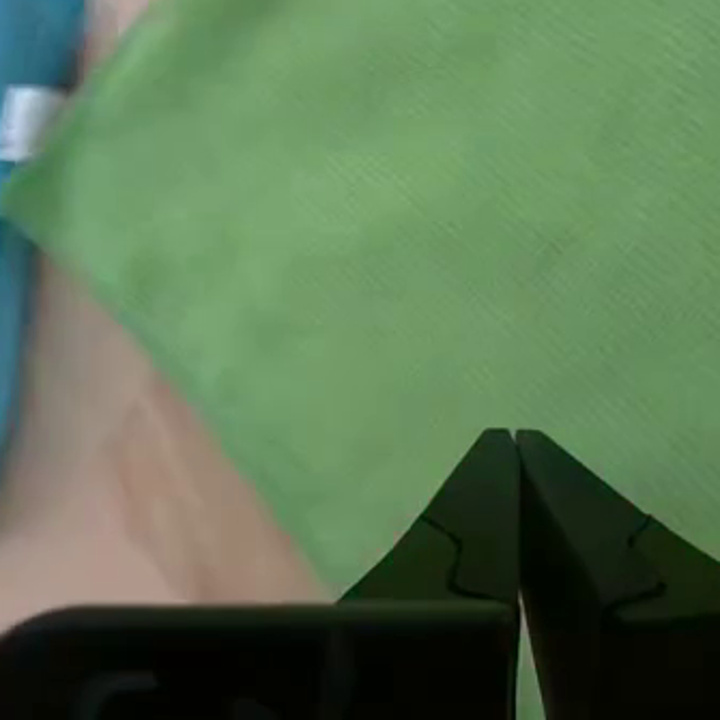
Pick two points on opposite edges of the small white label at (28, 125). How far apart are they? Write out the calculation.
True size ≈ 2.3 cm
Opposite edges: (21, 164), (36, 86)
Size in pixels = √((36 - 21)² + (164 - 86)²) = 79 px
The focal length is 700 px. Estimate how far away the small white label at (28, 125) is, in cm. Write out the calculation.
Distance = focal length × true size / size in pixels = 700 × 2.3 / 79 = 20.4 cm
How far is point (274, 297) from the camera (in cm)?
16.9
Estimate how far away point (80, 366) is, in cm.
20.0
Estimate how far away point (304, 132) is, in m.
0.172
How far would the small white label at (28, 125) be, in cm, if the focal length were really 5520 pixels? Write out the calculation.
Distance = focal length × true size / size in pixels = 5520 × 2.3 / 79 = 160.7 cm
